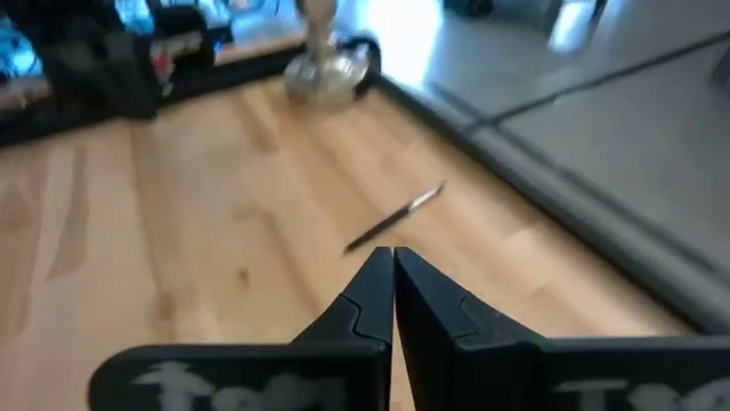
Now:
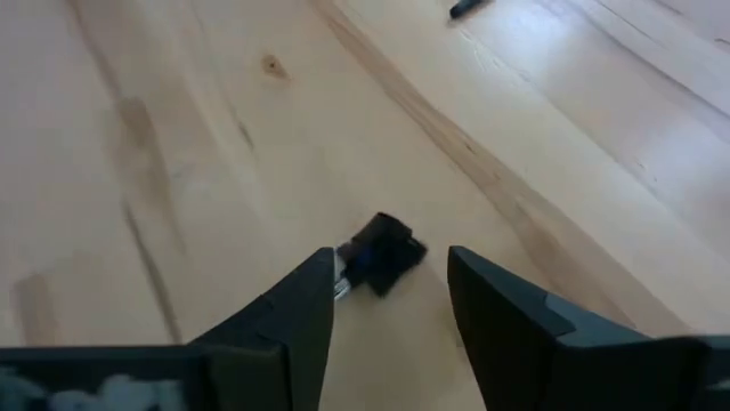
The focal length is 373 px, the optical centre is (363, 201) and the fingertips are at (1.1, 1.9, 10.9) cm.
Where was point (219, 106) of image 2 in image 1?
[211, 296]
